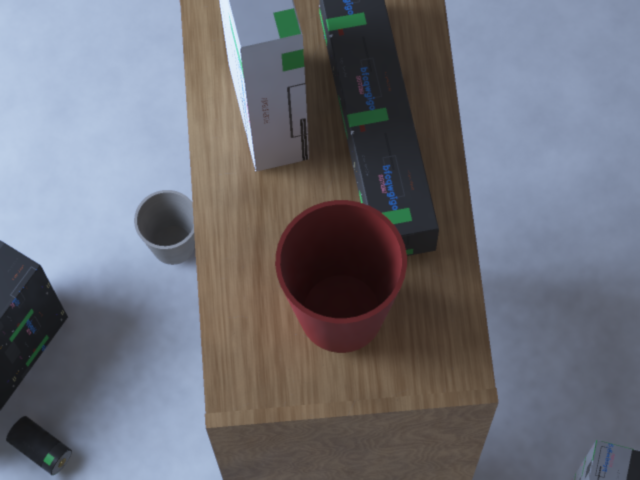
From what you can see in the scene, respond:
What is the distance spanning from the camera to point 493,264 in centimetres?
170.5

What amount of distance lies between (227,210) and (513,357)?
692 mm

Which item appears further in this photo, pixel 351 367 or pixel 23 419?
pixel 23 419

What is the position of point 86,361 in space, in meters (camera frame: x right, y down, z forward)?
(-0.249, 0.129, 1.672)

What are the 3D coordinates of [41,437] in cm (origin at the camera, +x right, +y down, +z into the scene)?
(-28.6, 20.3, 161.1)

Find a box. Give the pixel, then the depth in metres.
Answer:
(379, 118), 1.025 metres

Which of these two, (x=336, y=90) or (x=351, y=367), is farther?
(x=336, y=90)

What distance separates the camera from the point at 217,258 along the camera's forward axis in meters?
1.03

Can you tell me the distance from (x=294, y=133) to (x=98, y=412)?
71.9cm

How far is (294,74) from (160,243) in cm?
80.0

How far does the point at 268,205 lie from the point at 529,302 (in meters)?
0.70

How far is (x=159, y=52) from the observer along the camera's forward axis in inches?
71.06

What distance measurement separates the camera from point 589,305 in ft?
5.53

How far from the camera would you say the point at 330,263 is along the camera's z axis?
100.7 cm

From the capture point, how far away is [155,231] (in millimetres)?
1712

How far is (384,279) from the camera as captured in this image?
985 mm

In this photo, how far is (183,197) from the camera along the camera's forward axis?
65.29 inches
